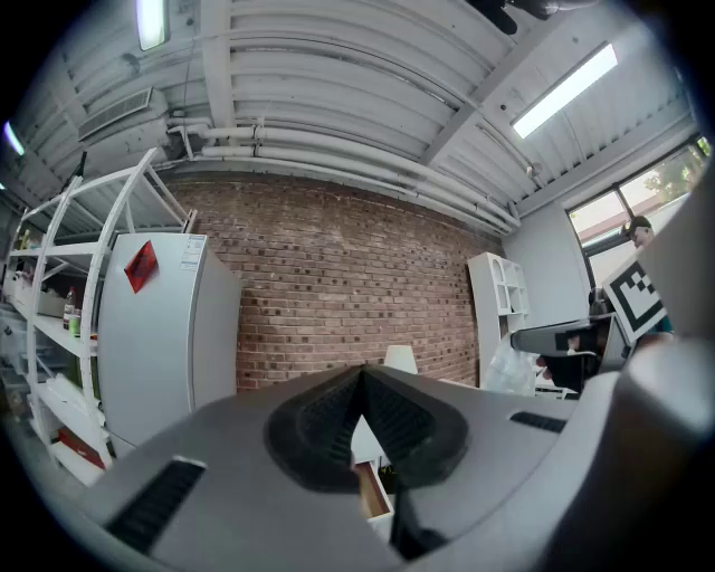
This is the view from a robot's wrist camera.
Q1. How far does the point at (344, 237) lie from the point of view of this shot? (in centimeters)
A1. roughly 129.6cm

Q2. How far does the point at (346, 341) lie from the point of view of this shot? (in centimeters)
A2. roughly 111.8cm

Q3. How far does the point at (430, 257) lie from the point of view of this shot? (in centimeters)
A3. roughly 156.8cm

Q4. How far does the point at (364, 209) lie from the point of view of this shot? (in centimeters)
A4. roughly 143.4cm

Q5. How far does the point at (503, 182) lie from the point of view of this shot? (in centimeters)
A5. roughly 162.8cm

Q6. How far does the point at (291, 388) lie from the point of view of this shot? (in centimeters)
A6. roughly 7.6cm

